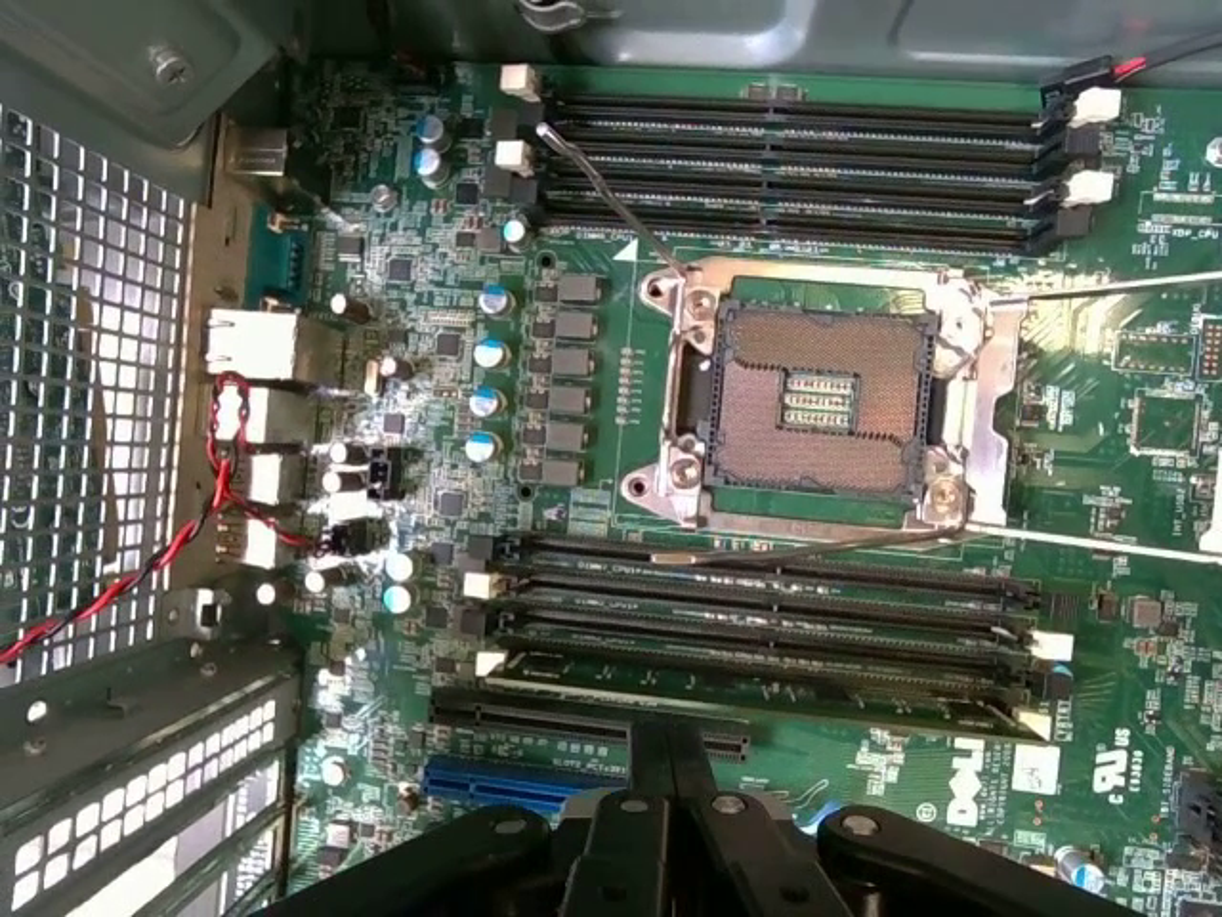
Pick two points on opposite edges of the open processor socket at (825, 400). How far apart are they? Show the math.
Actual span ≈ 8.6 cm
Endpoints: (664, 389), (992, 413)
Apparent span = sqrt((992 - 664)^2 + (413 - 389)^2) = 329 px
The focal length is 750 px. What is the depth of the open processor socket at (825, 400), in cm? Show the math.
Distance from the camera = focal length * actual span / apparent span = 750 * 8.6 / 329 = 19.6 cm
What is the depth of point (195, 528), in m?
0.20
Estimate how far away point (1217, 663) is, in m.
0.20
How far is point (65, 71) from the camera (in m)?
0.14
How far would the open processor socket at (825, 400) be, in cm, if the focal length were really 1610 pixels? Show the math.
Distance from the camera = focal length * actual span / apparent span = 1610 * 8.6 / 329 = 42.1 cm
